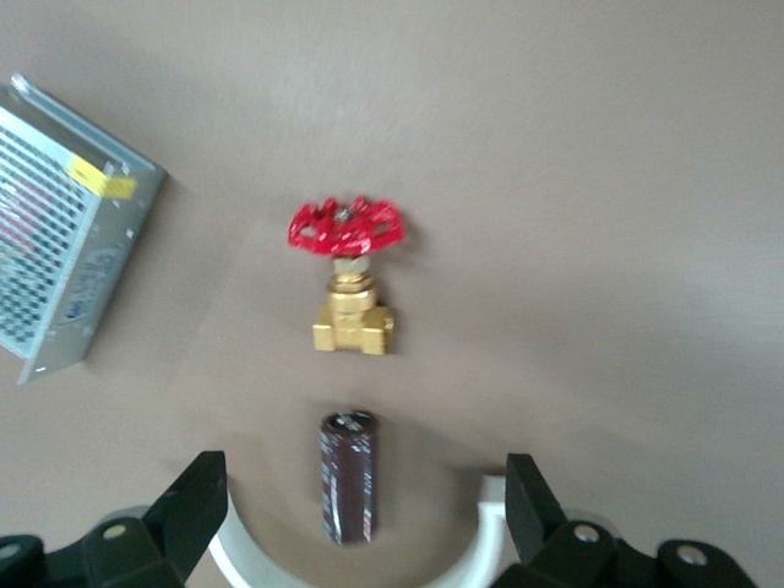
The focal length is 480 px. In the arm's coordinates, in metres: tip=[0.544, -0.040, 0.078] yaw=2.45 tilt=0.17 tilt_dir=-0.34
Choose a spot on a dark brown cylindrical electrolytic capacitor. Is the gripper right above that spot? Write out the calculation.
Dark brown cylindrical electrolytic capacitor: at (349, 434)
Going straight down, the gripper lands at: (403, 393)
Error right in the picture ≈ -0.024 m
Error up in the picture ≈ -0.015 m
Picture right, in the arm's axes = (cos(yaw), sin(yaw)) = (cos(2.45), sin(2.45)) = (-0.770, 0.638)
Picture up, in the arm's axes = (-sin(yaw), cos(yaw)) = (-0.638, -0.770)
Move = error right × picture right + error up × picture up = -0.024 × (-0.770, 0.638) + (-0.015) × (-0.638, -0.770) = (0.028, -0.004) m
New position = tip + move = (0.544, -0.040) + (0.028, -0.004) = (0.572, -0.044) m
Length of the move = √(0.028² + (-0.004)²) = 0.028 m
Lined up (within 0.02 m)? 0.028 ≥ 0.02, so no
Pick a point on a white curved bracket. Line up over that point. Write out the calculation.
White curved bracket: at (243, 562)
Going straight down, the gripper lands at: (403, 393)
Error right in the picture ≈ -0.093 m
Error up in the picture ≈ -0.100 m
Picture right, in the arm's axes = (cos(yaw), sin(yaw)) = (cos(2.45), sin(2.45)) = (-0.770, 0.638)
Picture up, in the arm's axes = (-sin(yaw), cos(yaw)) = (-0.638, -0.770)
Move = error right × picture right + error up × picture up = -0.093 × (-0.770, 0.638) + (-0.100) × (-0.638, -0.770) = (0.135, 0.018) m
New position = tip + move = (0.544, -0.040) + (0.135, 0.018) = (0.679, -0.022) m
Length of the move = √(0.135² + 0.018²) = 0.136 m
Lined up to begin with (within 0.02 m)? 0.136 ≥ 0.02, so no
